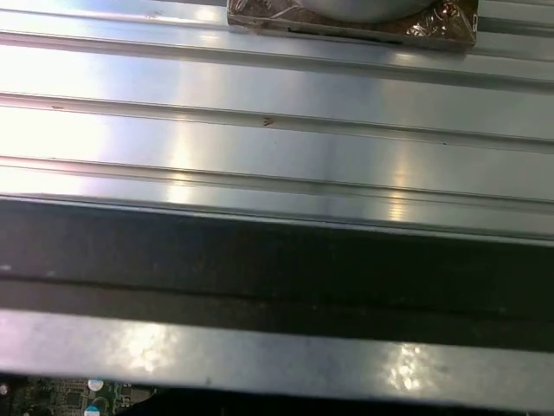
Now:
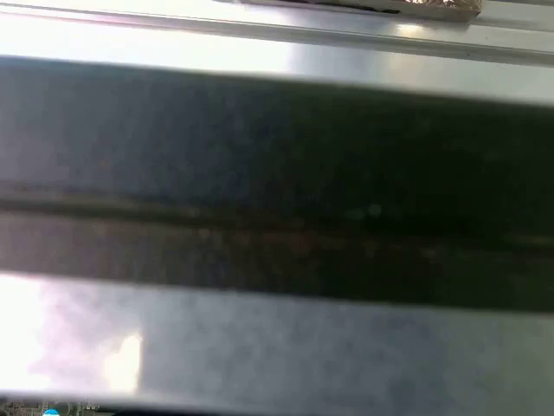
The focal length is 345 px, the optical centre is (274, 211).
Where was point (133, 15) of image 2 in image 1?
[156, 45]
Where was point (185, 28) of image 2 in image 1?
[204, 57]
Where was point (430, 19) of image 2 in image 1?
[430, 49]
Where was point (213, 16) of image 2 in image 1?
[229, 46]
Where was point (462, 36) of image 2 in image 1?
[460, 65]
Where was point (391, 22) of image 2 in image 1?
[394, 52]
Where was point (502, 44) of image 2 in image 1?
[496, 73]
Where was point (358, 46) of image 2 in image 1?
[364, 74]
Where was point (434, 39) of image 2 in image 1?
[434, 68]
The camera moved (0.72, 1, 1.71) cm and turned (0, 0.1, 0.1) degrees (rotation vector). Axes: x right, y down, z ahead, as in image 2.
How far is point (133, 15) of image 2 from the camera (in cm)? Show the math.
In image 1: (156, 45)
Lens distortion: small
Corrected for the turn = (156, 45) rotated by (0, -0.1, -0.1) degrees = (155, 45)
Shift in y = 45 - 15 = 30 px
Pixels from centre = 45 - 211 = -166 px
Depth = (focal length × move down - pixels from centre × move ahead) / shift = (345 × 1 - (-166) × 1.71) / 30 = (345 - (-283.86)) / 30 = 628.86 / 30 = 21.0 cm
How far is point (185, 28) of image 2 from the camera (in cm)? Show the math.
In image 1: (204, 57)
Lens distortion: small
Corrected for the turn = (204, 57) rotated by (0, -0.1, -0.1) degrees = (203, 57)
Shift in y = 57 - 28 = 29 px
Pixels from centre = 57 - 211 = -154 px
Depth = (focal length × move down - pixels from centre × move ahead) / shift = (345 × 1 - (-154) × 1.71) / 29 = (345 - (-263.34)) / 29 = 608.34 / 29 = 21.0 cm
